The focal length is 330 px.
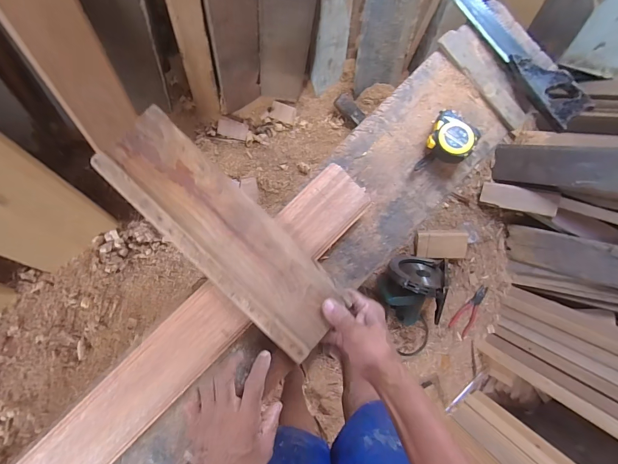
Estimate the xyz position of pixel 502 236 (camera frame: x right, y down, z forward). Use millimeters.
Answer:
(676, 14, 1169)

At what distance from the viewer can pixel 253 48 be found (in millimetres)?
785

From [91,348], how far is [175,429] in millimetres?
427

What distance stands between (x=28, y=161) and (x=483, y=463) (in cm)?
139.2

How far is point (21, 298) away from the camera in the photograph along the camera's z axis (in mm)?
782

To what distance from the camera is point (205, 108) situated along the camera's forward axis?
2.931ft

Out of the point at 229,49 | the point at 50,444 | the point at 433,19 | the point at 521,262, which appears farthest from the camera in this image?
the point at 521,262

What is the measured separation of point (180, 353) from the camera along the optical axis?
0.46 m

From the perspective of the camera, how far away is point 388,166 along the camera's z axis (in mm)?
542

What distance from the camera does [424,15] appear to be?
0.83 meters

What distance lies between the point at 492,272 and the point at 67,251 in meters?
1.29

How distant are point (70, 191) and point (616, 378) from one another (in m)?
1.45

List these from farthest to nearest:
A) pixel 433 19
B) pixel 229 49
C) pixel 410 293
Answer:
pixel 410 293, pixel 433 19, pixel 229 49

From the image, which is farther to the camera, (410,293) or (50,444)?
(410,293)

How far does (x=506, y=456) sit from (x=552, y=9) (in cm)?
127.7

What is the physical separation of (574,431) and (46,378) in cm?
150.9

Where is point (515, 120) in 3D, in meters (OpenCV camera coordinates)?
(0.342, -0.185, 0.552)

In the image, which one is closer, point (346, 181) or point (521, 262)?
point (346, 181)

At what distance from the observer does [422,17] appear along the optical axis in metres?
0.84

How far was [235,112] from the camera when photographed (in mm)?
948

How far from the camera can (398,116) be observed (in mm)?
544

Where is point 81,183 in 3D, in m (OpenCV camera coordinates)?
(-0.553, -0.119, 0.811)

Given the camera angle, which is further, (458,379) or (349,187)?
(458,379)
